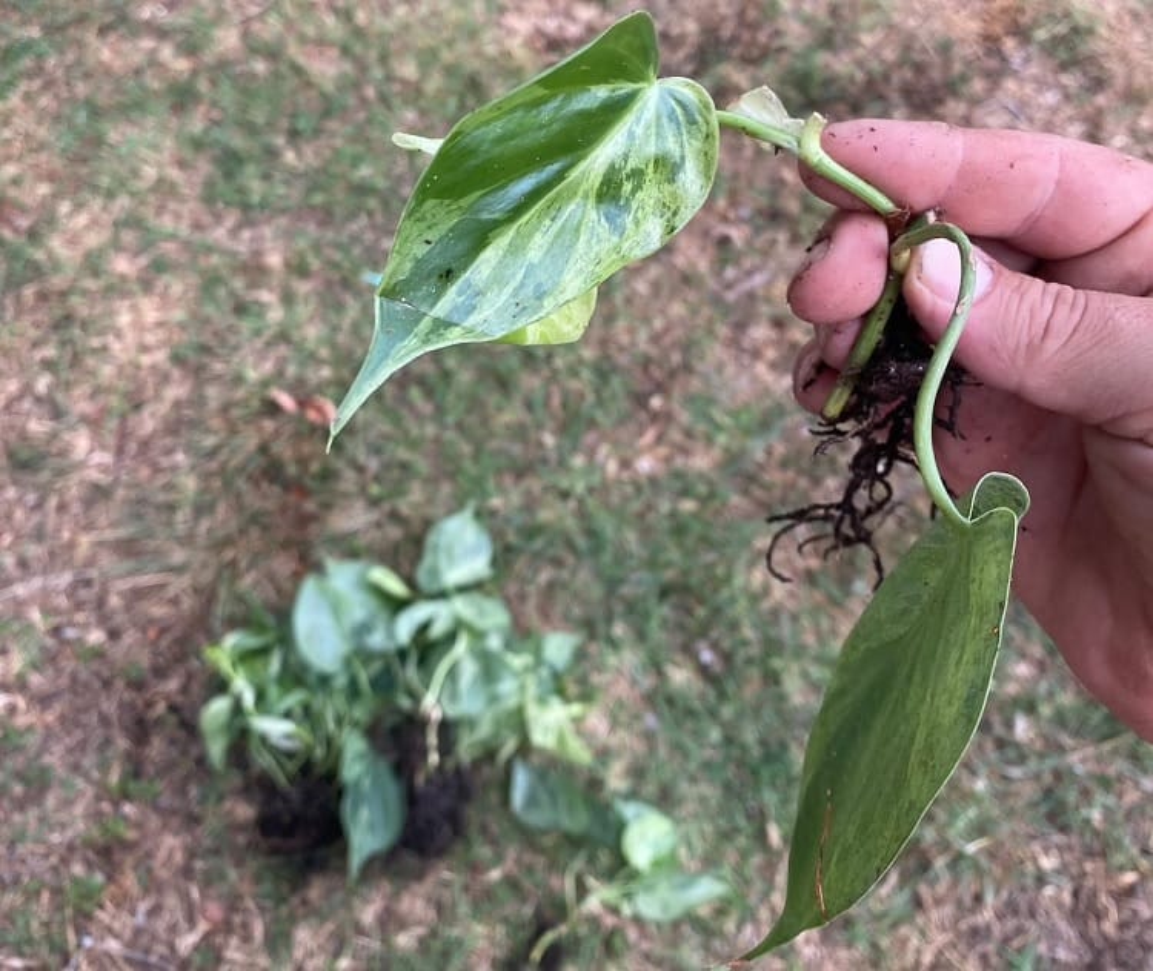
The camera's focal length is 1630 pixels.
- how far is it the small stem branch at (938, 358) to the green heart-shaped leaf at (901, 709)
- 5.7cm
- Camera-to-small stem branch at (938, 358) range?
- 26.4cm
- distance camera the green heart-shaped leaf at (901, 709)
- 24.9cm
- How far does the surface at (764, 122) lie from the point of view of this shot?
- 27.6cm
- distance from camera to the plant cutting at (617, 212)?
- 25.8cm
- What's the distance to the surface at (511, 312) from the camera position?
- 24.7cm
- How far off is the surface at (524, 159) from whoever took this picture?
- 25.7cm
